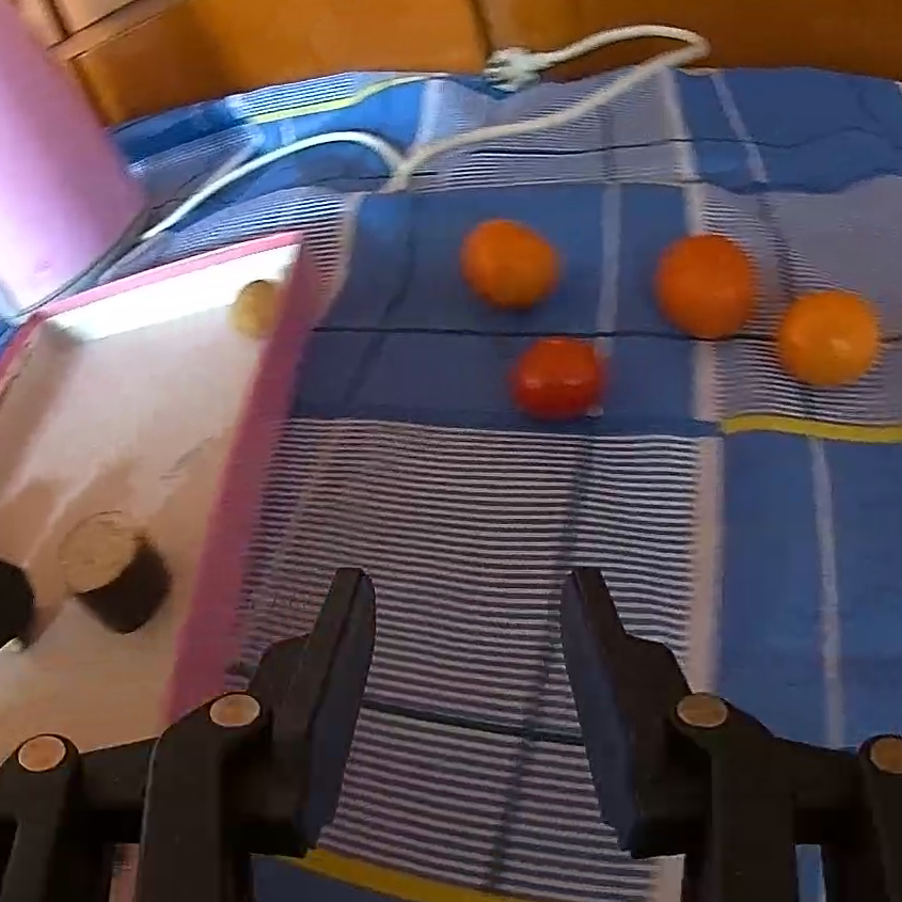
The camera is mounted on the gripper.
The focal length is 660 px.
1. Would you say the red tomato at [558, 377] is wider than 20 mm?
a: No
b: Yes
b
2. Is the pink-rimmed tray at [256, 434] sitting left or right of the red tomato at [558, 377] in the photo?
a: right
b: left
b
